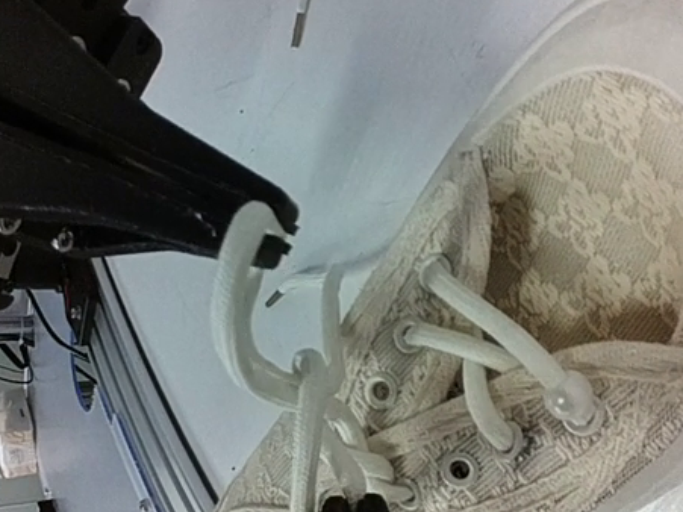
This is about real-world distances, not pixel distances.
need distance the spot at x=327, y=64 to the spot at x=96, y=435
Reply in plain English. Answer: My estimate is 16.5 in.
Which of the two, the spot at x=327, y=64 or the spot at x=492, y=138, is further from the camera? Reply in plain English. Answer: the spot at x=327, y=64
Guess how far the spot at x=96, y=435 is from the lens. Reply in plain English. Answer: Roughly 17.9 in from the viewpoint.
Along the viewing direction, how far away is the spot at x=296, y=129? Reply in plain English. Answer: I'd say 9.5 in.
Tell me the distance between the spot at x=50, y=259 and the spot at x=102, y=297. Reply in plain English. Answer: Best guess: 3.7 in.
